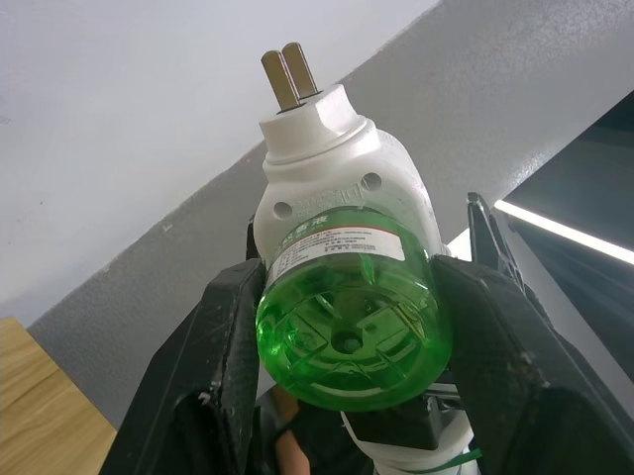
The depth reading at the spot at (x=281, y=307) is 8.4 centimetres.
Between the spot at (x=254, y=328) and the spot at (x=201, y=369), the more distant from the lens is the spot at (x=254, y=328).
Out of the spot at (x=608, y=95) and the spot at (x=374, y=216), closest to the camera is the spot at (x=374, y=216).
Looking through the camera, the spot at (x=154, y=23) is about 25.8 centimetres away.
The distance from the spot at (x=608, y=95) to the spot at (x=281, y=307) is 82.6 centimetres.
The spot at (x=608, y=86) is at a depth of 67.1 centimetres.
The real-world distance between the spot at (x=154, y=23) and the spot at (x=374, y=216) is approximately 24.6 centimetres.
